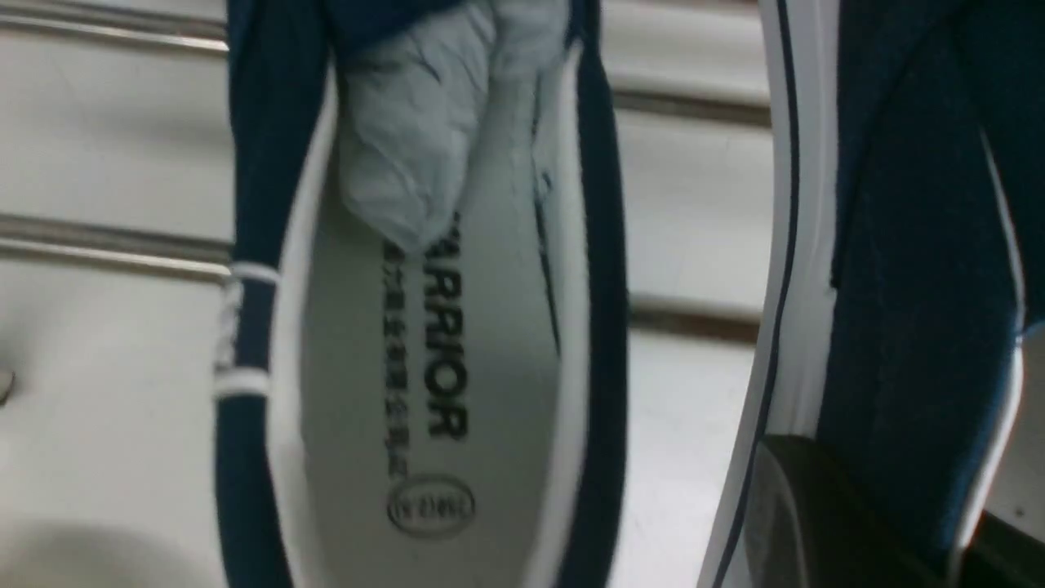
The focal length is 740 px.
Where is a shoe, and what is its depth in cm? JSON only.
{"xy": [422, 393], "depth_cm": 15.1}
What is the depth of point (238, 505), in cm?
10.4
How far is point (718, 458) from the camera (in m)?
0.249
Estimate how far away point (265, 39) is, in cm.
14.2
